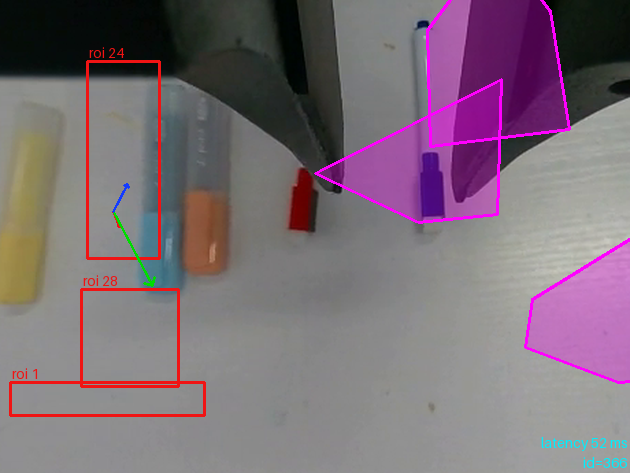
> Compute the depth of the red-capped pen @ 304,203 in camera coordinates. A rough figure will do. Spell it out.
eleven inches
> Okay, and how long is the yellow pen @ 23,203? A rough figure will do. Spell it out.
five inches
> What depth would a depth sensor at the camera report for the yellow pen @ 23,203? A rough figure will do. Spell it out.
twelve inches
